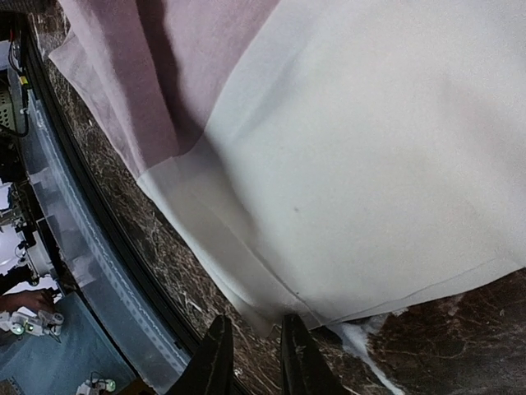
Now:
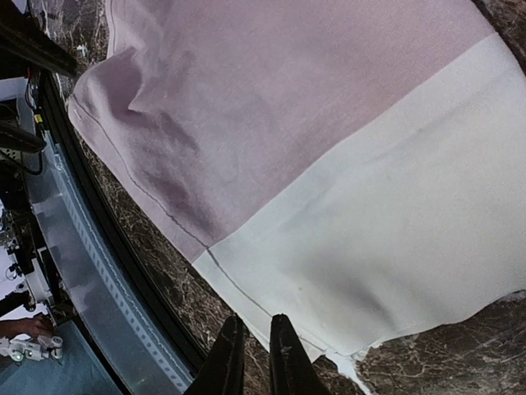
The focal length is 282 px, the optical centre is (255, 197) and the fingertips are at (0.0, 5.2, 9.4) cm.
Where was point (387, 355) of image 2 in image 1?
[414, 326]
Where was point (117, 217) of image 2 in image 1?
[89, 165]
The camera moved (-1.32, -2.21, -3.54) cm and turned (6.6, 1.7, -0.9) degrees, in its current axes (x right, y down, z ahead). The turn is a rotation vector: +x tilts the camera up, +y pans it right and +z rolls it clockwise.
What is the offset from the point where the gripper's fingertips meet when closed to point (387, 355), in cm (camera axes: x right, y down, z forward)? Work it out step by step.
Same point in image 1: (414, 326)
Lens distortion: too large to triangulate
Depth ≈ 9.9 cm
Right of the camera ≈ 5.7 cm
Down from the camera ≈ 6.8 cm
From the fingertips = (right, down, depth) - fingertips = (5.7, 6.8, 9.9) - (0.0, 5.2, 9.4) = (5.7, 1.6, 0.5) cm
Would the fingertips close on that exact spot? no
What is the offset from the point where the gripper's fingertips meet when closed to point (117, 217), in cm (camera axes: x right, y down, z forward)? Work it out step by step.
Same point in image 1: (89, 165)
Lens distortion: too large to triangulate
Depth ≈ 21.8 cm
Right of the camera ≈ -11.7 cm
Down from the camera ≈ 1.7 cm
From the fingertips = (right, down, depth) - fingertips = (-11.7, 1.7, 21.8) - (0.0, 5.2, 9.4) = (-11.7, -3.5, 12.4) cm
Would the fingertips close on that exact spot? no
